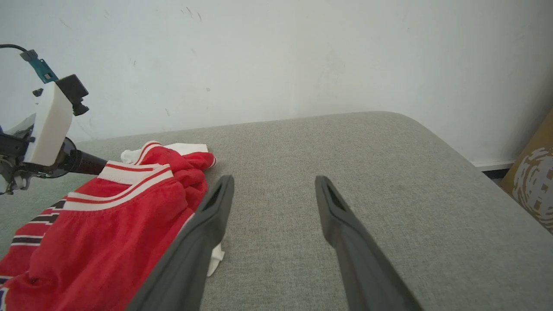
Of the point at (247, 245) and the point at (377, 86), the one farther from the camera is the point at (377, 86).
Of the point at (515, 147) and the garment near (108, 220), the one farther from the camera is the point at (515, 147).
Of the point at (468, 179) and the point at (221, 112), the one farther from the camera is the point at (221, 112).
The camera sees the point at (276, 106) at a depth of 55.9 cm.
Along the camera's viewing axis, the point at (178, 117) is 57.5 cm out.
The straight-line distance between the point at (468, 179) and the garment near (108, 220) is 39.8 cm.
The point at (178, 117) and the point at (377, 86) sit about 52.3 cm from each other.
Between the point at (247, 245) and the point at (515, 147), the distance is 93.7 cm.
